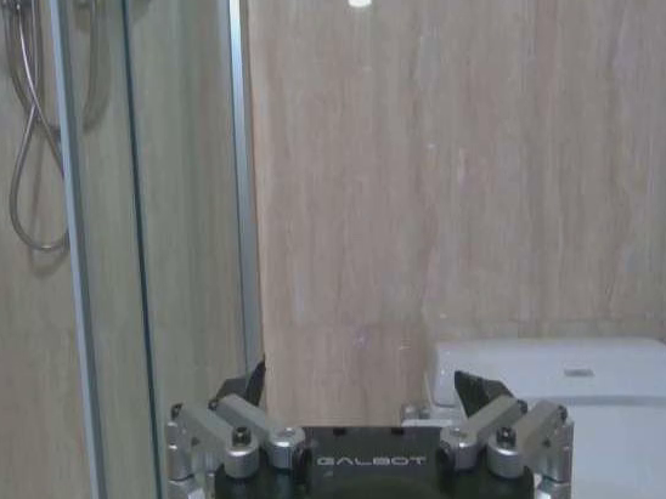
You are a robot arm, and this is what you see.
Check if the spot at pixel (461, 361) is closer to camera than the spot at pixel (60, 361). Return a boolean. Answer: true
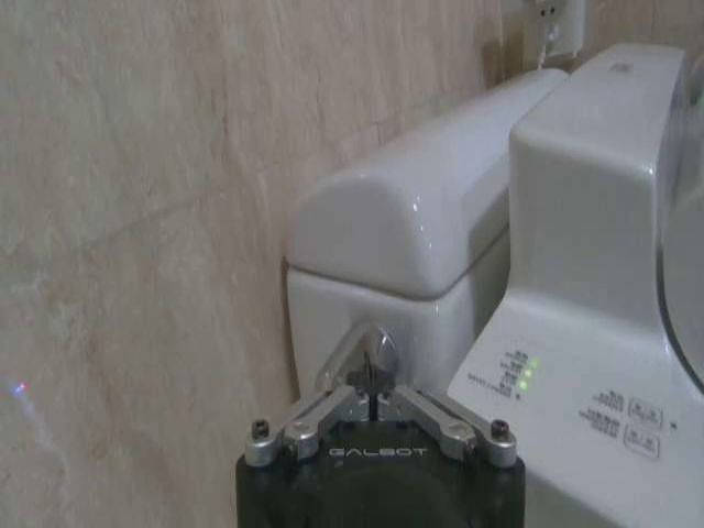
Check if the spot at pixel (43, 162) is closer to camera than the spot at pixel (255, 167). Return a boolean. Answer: true
